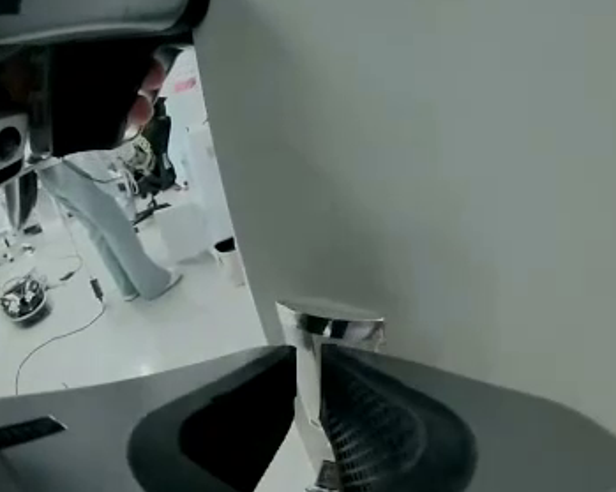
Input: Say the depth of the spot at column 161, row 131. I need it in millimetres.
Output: 2454
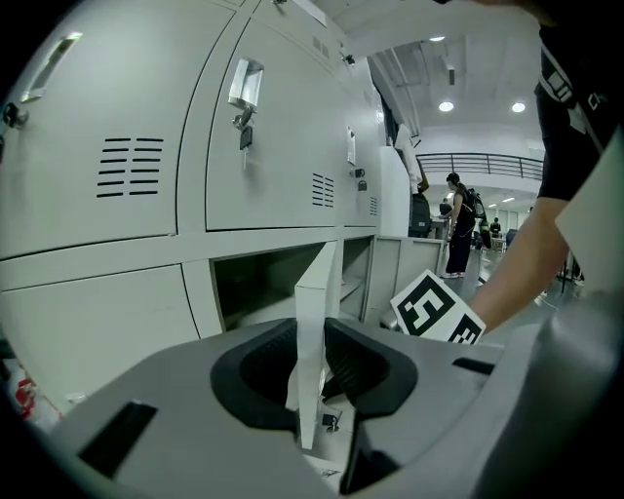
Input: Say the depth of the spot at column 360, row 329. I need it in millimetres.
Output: 83
